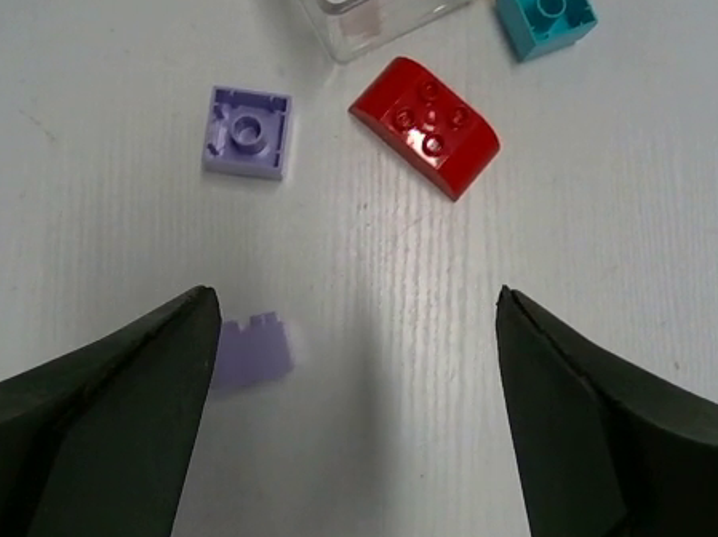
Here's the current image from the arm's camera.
Prompt: After swapping the positions of the small red lego at <408, 106> and the cyan lego at <544, 8> in an editor, which side of the small red lego at <408, 106> is the cyan lego at <544, 8> on, left or right?
[1] right
[2] left
Response: 2

Prompt: To drag a selection box from the center of the small red lego at <408, 106> to the center of the cyan lego at <544, 8> in top-origin pixel coordinates, would the y displacement be positive or negative?
[1] negative
[2] positive
Response: 1

Prompt: Someone named the side of the cyan lego at <544, 8> that the purple lego at <248, 122> is on and got it wrong. Which side did they name, right or left?
[1] right
[2] left
Response: 1

Prompt: Putting the small red lego at <408, 106> and the purple lego at <248, 122> in a lunchbox without changing their sideways order in the image, on which side does the purple lego at <248, 122> end up: right or left?
[1] right
[2] left
Response: 2

